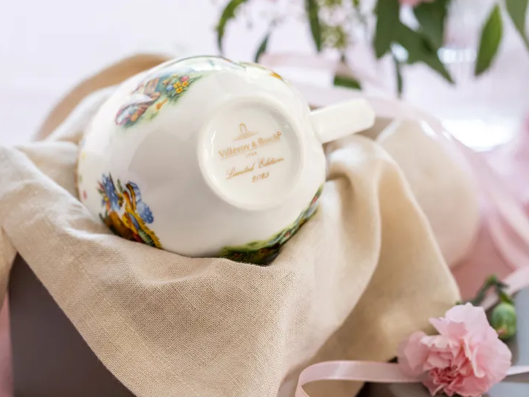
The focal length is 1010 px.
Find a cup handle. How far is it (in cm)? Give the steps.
Pixel: (342, 120)
Edges: (313, 127), (373, 111)
Apparent size = sqrt((373 - 313)^2 + (127 - 111)^2) = 62 px
Actual size: about 2.4 cm
Distance from the camera = focal length * actual size / apparent size = 1010 * 2.4 / 62 = 39.1 cm
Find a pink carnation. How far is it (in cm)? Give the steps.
Pixel: (457, 354)
Edges: (400, 359), (509, 350)
Apparent size = sqrt((509 - 400)^2 + (359 - 350)^2) = 109 px
Actual size: about 4.4 cm
Distance from the camera = focal length * actual size / apparent size = 1010 * 4.4 / 109 = 40.8 cm
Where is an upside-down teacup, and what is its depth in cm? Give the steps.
Pixel: (209, 157)
Edges: (77, 170), (371, 124)
Apparent size = sqrt((371 - 77)^2 + (170 - 124)^2) = 298 px
Actual size: about 10.8 cm
Distance from the camera = focal length * actual size / apparent size = 1010 * 10.8 / 298 = 36.6 cm
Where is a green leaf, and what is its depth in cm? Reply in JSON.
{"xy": [386, 17], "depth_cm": 53.0}
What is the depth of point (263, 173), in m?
0.36
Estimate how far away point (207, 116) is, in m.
0.36
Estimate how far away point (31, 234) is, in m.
0.39
